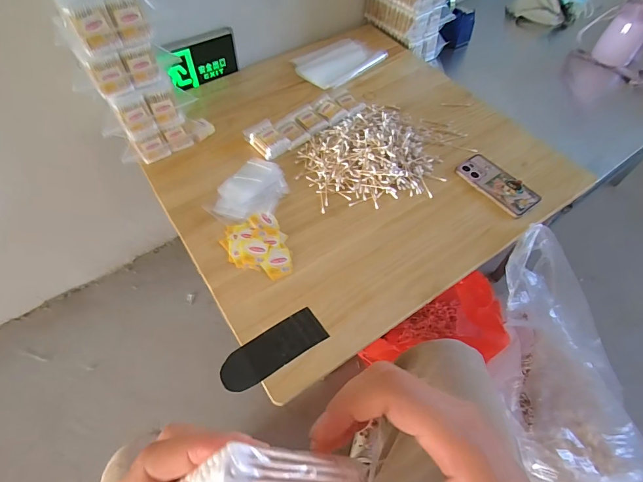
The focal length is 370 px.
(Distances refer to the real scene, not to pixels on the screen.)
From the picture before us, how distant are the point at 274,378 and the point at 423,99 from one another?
73.0 centimetres

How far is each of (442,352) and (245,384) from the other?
12.36 inches

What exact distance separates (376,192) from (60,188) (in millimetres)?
937

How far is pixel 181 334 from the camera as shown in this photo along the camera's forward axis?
1.134m

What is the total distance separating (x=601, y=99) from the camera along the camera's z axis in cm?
111.1

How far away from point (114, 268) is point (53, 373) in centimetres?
34.1

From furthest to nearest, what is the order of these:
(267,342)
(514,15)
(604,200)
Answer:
1. (604,200)
2. (514,15)
3. (267,342)

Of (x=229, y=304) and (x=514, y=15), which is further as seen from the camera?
(x=514, y=15)

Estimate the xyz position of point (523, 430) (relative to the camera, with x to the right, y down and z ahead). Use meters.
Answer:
(0.469, 0.440, 0.860)

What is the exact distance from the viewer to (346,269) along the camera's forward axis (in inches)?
25.40

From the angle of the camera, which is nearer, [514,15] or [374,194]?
[374,194]

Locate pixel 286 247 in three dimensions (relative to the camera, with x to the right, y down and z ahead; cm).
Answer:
(-6.4, 1.2, 67.2)

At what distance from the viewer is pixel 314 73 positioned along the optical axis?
3.104ft

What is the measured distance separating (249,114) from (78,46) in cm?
35.9

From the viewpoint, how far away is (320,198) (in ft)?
2.411

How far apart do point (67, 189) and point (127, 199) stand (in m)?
0.157

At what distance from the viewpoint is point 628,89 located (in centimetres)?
105.3

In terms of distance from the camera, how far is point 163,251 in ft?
4.062

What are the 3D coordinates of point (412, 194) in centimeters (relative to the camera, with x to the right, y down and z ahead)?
(18.0, -9.3, 73.3)

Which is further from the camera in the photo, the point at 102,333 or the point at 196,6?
the point at 102,333

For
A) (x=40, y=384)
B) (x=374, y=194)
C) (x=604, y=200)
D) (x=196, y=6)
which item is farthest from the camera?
(x=604, y=200)

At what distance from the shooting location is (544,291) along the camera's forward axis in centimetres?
80.4

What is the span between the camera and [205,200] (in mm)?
735
